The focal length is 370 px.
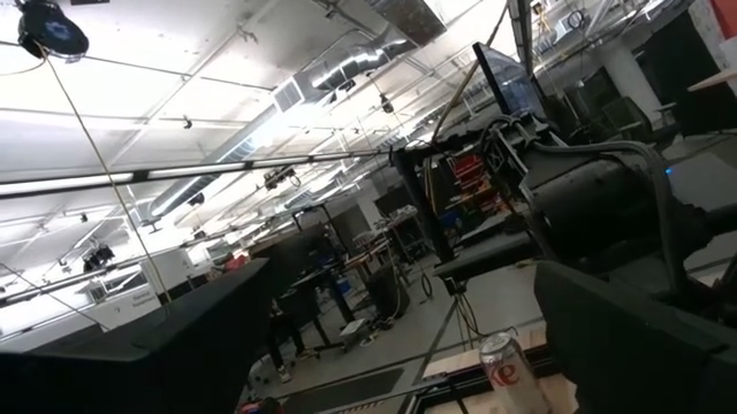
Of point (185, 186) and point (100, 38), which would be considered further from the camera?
point (185, 186)

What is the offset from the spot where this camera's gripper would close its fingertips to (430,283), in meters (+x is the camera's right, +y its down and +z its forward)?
(0.742, 0.925, 4.716)

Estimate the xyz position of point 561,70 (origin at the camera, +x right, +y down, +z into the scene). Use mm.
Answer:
(2353, -1739, 4595)

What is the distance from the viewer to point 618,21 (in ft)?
14.02

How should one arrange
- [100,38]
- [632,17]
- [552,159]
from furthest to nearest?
[632,17] > [100,38] > [552,159]

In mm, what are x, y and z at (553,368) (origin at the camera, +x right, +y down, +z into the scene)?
(307, 268, 626)

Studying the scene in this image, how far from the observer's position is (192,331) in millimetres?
66

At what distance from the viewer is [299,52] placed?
365.0 centimetres

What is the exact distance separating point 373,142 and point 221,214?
92.97 inches

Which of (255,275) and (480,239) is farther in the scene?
(480,239)

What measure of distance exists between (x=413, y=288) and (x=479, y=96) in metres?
2.53

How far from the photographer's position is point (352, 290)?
4.99m

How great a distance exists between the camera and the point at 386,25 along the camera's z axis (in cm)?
371.9

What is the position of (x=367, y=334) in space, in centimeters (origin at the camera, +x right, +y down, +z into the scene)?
(-4.6, 143.9, 433.6)

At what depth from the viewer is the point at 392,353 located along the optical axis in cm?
347.0

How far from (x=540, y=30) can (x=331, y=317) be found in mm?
4546

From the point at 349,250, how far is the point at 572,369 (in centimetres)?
508.0

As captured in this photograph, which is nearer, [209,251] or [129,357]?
[129,357]

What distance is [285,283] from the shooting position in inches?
171.15

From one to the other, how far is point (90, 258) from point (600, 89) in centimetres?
672.2

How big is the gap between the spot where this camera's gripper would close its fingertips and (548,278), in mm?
39

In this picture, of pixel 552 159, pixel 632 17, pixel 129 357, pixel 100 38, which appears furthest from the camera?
pixel 632 17

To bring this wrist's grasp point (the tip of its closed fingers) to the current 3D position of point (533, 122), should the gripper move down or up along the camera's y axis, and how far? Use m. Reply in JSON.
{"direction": "up", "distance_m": 0.115}

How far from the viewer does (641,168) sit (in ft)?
0.77

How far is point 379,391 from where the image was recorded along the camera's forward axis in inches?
113.26

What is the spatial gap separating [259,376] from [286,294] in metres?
1.33

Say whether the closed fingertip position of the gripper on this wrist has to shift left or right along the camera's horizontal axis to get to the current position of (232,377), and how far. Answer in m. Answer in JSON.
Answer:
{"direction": "left", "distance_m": 0.041}
